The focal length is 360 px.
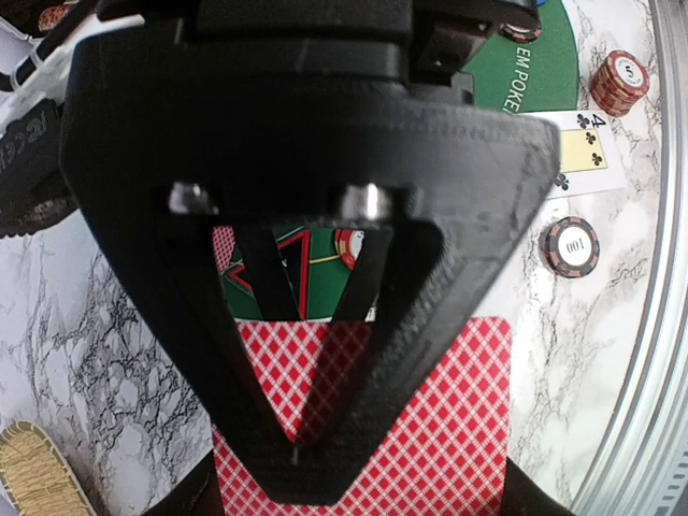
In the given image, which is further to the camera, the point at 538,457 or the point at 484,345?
the point at 538,457

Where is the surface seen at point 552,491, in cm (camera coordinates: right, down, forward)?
(15.0, 16.9, 20.5)

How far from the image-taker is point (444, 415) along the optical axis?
6.3cm

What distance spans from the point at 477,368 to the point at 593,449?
24.1 cm

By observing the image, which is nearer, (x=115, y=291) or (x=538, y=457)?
(x=538, y=457)

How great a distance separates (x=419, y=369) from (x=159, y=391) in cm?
26.1

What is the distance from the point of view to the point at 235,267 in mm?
236

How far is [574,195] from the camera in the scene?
0.712 ft

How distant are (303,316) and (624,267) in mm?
229

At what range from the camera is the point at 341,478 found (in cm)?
6.2

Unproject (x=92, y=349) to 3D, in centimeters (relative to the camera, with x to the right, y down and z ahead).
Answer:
(-22.3, 7.3, 25.3)

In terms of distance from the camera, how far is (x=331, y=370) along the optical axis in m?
0.065

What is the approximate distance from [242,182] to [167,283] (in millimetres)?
18

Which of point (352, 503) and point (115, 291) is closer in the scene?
point (352, 503)

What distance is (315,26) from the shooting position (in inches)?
1.37

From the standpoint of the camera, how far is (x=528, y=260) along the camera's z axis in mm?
219

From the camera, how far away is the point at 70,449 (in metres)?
0.252

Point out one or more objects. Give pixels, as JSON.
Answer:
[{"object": "straw basket", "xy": [38, 477]}]
